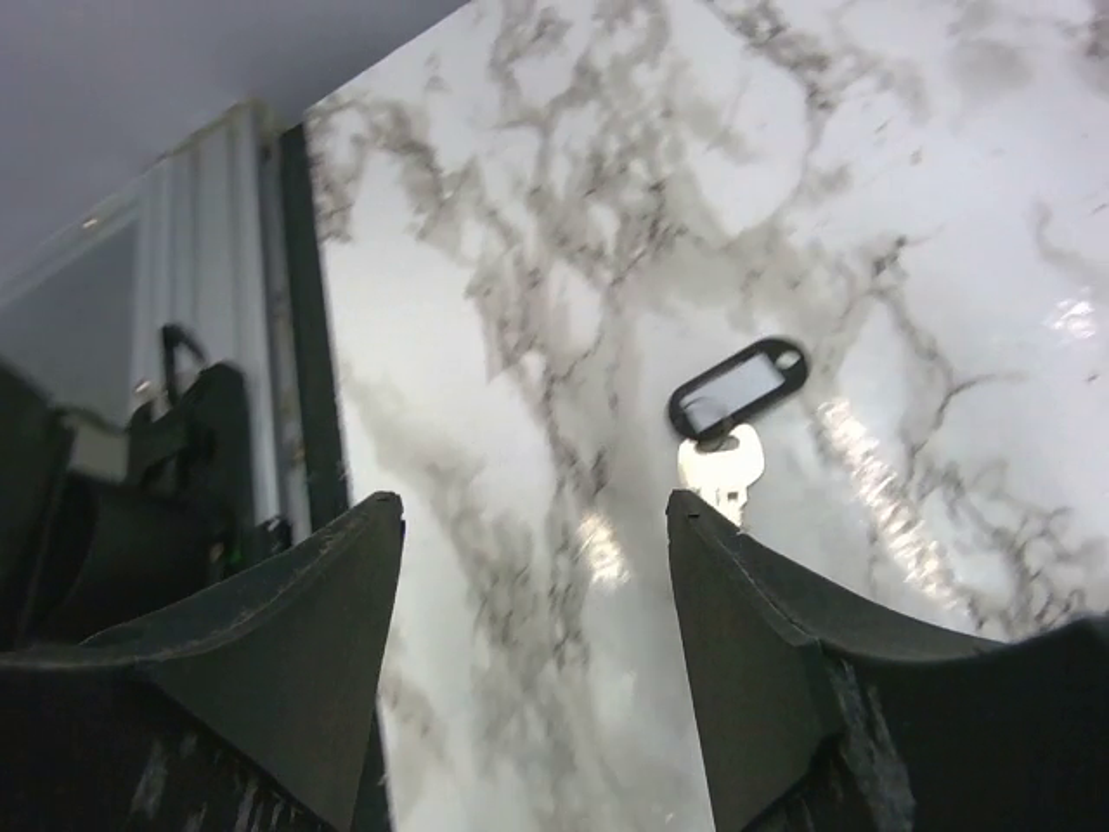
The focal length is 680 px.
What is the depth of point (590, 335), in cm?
25.4
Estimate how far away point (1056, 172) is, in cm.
20.5
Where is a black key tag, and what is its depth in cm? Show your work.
Position in the image: (725, 397)
Edges: (675, 426), (803, 351)
Span in the image = sqrt((803 - 675)**2 + (426 - 351)**2) = 148 px
Real span ~ 4.7 cm
Distance = focal length * real span / span in the image = 680 * 4.7 / 148 = 21.6 cm
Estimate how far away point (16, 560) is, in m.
0.192
